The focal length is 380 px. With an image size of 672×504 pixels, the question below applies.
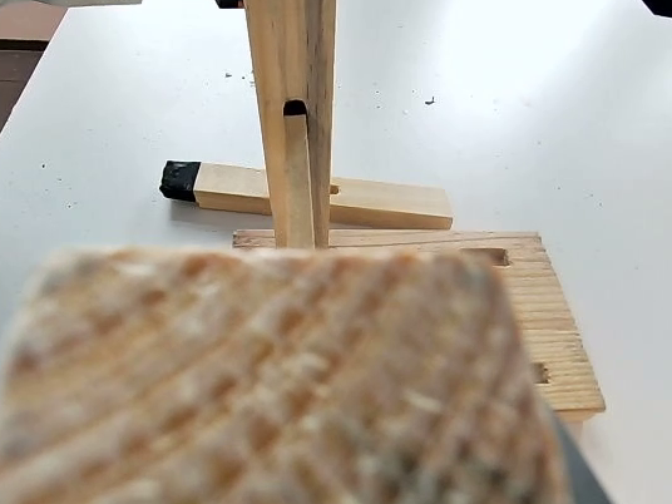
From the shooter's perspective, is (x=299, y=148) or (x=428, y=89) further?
(x=428, y=89)

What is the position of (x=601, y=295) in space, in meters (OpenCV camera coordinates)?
(0.211, 0.035, 0.318)

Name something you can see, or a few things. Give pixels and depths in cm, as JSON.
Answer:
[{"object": "seat board", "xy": [553, 339], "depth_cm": 23.3}]

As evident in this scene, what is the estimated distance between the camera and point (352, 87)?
1.400 feet

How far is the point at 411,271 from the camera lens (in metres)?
0.076

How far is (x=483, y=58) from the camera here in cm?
47.6

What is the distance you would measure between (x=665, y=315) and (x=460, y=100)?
27.3 cm

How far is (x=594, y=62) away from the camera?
494 mm

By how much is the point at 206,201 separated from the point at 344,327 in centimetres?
27.6

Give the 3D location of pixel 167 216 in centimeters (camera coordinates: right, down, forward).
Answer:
(-14.0, -3.0, 30.9)

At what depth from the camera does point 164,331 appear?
0.215 ft

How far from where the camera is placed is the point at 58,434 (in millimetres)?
58

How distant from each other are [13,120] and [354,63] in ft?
1.154

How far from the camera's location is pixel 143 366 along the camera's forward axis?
6.1 cm

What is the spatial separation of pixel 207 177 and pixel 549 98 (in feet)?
1.258

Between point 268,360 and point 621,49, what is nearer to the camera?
point 268,360

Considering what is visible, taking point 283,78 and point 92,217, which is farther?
point 92,217

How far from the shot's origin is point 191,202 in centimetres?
32.0
